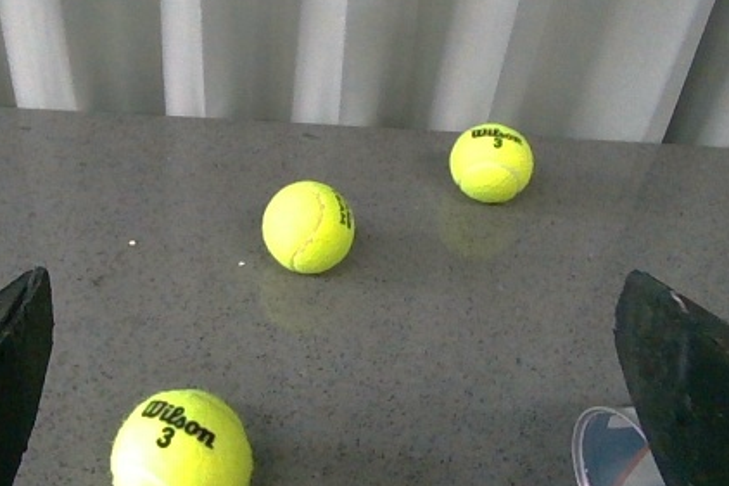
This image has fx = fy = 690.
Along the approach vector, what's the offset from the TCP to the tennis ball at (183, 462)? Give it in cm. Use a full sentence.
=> The forward offset of the tennis ball at (183, 462) from the gripper's fingertips along the approach axis is 12.2 centimeters.
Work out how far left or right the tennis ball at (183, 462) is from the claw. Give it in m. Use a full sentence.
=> Laterally, the tennis ball at (183, 462) lies away from the gripper tips by 0.046 meters to the left.
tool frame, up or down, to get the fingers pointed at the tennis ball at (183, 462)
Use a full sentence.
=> For pointing at the tennis ball at (183, 462), the required vertical shift in the gripper's own frame is down.
